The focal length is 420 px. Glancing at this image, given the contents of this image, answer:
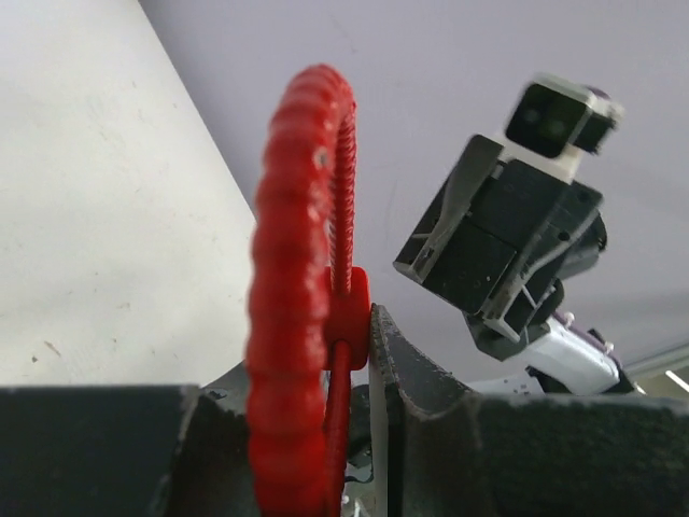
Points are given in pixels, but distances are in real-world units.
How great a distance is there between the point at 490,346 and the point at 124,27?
669 mm

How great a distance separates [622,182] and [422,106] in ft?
1.190

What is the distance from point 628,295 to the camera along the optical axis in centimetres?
75.2

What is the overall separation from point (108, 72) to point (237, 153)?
0.901 feet

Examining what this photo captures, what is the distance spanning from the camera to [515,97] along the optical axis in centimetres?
69.8

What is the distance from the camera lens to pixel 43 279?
322 millimetres

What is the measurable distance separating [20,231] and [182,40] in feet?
1.862

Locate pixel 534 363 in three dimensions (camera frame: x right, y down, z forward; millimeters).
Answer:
(200, 106, 443)

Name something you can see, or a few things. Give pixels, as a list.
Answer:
- red cable (296,323)

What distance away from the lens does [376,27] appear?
2.311 feet

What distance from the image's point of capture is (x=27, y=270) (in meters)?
0.313

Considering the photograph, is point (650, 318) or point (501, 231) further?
point (650, 318)

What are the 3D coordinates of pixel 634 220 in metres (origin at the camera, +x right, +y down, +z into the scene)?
(0.499, -0.073, 0.719)

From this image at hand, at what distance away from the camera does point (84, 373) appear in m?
0.321

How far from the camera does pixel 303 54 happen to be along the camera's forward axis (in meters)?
0.729

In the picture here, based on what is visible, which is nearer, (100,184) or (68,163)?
(68,163)

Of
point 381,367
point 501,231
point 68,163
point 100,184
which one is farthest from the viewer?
point 100,184

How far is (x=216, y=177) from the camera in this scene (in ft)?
2.256
